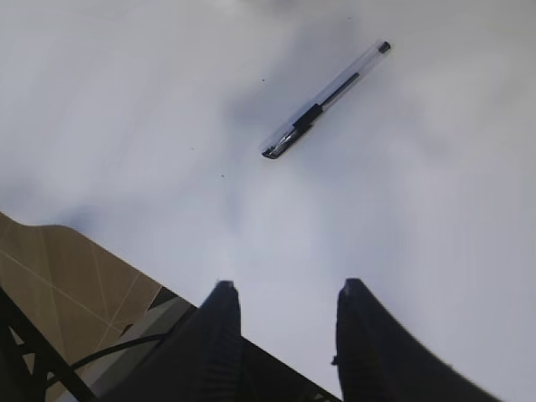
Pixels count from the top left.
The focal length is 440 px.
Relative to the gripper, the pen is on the right.
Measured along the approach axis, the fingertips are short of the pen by 12.4 inches.
